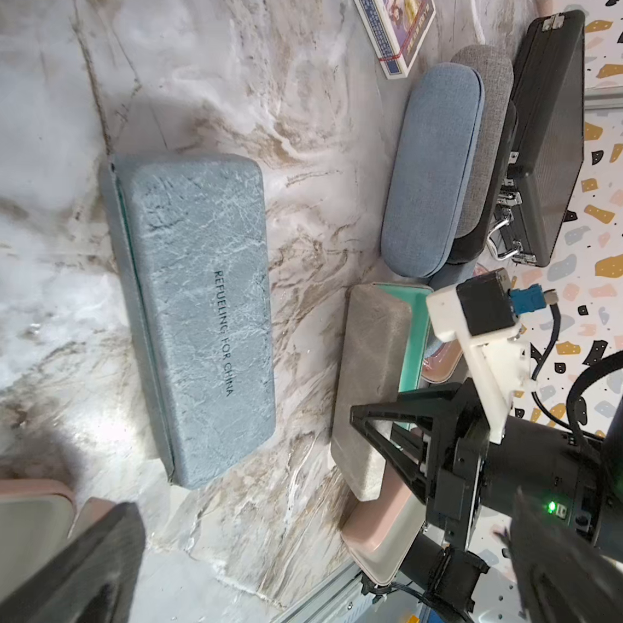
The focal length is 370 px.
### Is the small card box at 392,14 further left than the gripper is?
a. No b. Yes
a.

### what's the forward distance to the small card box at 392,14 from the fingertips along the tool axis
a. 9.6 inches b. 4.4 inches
a.

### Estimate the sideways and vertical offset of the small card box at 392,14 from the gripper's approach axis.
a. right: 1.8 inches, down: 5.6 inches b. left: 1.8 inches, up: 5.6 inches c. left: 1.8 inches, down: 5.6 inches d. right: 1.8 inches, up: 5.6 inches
d.

